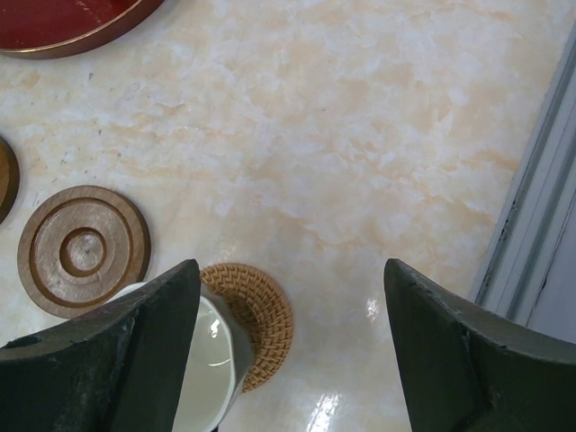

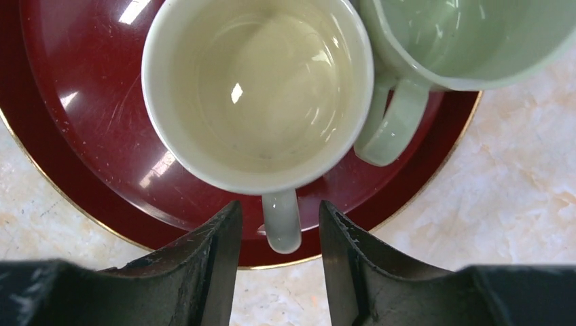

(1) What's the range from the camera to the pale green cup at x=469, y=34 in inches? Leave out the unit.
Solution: 6.7
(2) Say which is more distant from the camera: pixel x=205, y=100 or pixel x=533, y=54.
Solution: pixel x=205, y=100
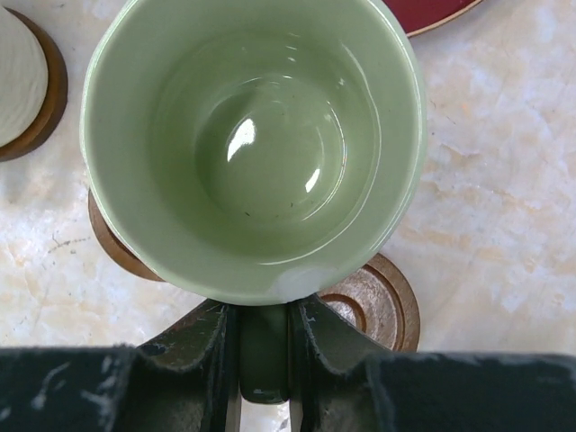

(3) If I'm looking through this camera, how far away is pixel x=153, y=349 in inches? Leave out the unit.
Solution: 2.7
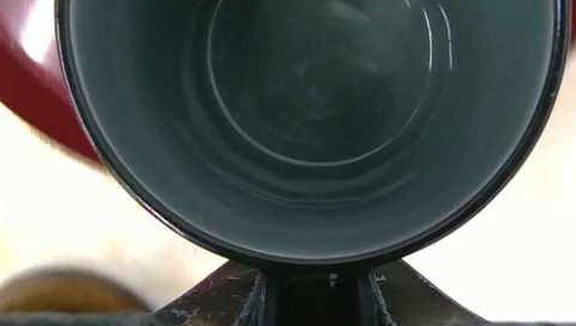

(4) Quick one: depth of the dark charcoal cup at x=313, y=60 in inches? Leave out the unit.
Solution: 5.2
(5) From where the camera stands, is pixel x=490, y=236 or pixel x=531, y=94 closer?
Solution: pixel x=531, y=94
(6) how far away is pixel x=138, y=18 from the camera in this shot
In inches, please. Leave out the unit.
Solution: 4.4
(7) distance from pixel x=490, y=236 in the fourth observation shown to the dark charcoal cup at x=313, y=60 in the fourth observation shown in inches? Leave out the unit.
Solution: 5.5
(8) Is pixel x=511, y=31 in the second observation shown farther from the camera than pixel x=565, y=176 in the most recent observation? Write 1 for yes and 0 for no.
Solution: 0
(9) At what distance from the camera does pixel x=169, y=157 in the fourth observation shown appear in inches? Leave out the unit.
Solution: 4.4
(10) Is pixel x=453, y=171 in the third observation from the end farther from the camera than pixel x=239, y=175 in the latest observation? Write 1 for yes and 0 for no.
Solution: 1
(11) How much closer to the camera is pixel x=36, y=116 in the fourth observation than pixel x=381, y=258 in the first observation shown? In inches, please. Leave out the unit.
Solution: 3.4
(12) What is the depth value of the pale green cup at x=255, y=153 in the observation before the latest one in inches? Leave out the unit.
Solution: 5.6
